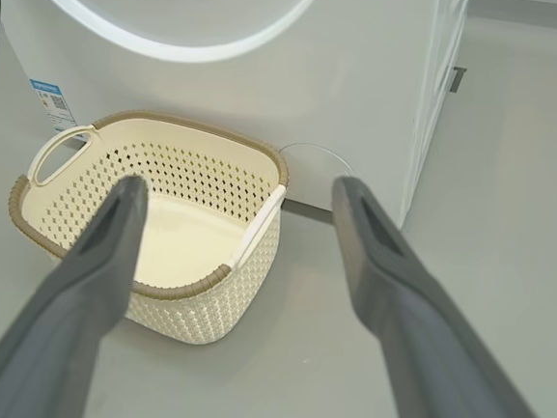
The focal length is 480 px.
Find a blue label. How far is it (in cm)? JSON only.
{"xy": [52, 94], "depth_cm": 72.7}
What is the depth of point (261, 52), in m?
0.505
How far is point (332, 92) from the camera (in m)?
0.499
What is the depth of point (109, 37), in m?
0.591
